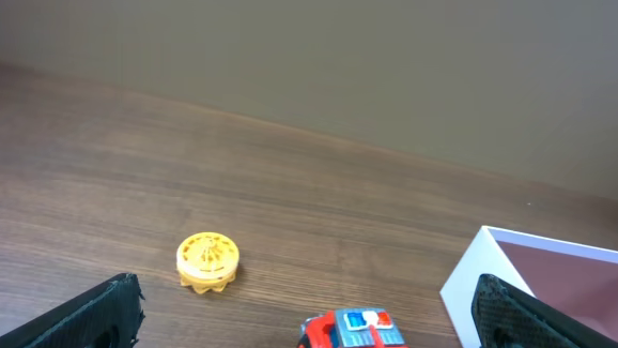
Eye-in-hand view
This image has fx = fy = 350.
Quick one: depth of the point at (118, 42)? 21.2 inches
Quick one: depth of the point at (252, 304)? 11.5 inches
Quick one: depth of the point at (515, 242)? 12.4 inches
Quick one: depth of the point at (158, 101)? 22.8 inches
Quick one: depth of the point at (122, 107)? 20.9 inches
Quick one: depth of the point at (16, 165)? 14.3 inches
